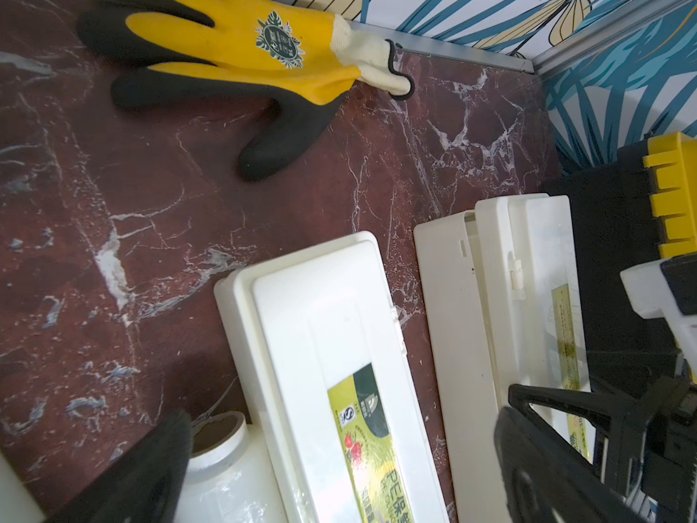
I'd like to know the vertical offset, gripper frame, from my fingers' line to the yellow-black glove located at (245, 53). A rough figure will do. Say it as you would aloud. Ten centimetres up.
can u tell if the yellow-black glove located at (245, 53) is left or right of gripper Left.
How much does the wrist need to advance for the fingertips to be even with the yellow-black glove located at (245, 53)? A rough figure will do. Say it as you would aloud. Nineteen centimetres.
